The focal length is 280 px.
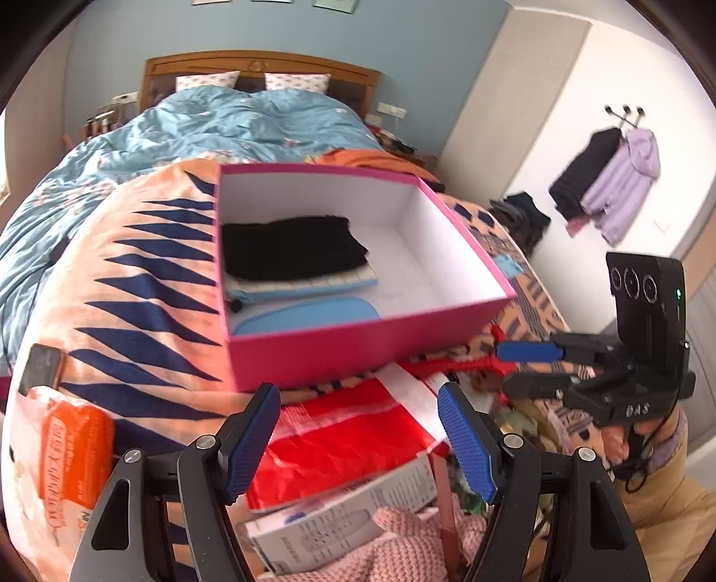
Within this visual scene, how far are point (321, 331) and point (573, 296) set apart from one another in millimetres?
1643

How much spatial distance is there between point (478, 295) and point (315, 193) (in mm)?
247

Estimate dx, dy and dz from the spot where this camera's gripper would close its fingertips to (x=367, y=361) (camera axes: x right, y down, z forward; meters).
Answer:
(0.008, 0.007, 0.115)

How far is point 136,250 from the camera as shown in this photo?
0.270 meters

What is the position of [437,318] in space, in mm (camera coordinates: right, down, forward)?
(66, 3, 225)

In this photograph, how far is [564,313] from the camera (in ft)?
4.246

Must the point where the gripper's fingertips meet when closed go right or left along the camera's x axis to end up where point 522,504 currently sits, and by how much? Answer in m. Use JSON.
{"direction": "right", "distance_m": 0.040}

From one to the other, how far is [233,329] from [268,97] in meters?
1.647

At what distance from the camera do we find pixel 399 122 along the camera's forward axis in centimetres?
184.2

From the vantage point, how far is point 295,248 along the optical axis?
31.1 centimetres

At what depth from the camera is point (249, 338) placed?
0.490 feet

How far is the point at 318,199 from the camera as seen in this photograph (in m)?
0.348

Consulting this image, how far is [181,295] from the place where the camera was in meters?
0.259

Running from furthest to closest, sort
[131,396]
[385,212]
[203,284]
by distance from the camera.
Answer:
1. [385,212]
2. [203,284]
3. [131,396]

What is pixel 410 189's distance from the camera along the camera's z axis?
0.388 meters

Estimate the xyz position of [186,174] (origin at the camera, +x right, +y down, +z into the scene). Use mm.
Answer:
(-328, -267, 400)

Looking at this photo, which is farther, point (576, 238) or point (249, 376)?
point (576, 238)

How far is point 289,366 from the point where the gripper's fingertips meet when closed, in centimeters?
8.3

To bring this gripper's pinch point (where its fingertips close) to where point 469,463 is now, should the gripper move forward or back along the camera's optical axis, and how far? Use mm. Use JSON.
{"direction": "back", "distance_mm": 53}

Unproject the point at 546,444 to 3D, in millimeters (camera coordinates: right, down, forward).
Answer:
(191, 132, 212)

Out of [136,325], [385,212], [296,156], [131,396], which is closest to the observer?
[131,396]

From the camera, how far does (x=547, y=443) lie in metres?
0.212

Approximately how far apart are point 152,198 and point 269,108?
4.008 ft

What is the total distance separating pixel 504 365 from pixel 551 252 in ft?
5.174

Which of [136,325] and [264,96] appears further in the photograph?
[264,96]

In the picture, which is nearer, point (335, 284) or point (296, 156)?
point (335, 284)

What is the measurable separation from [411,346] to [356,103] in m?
2.068
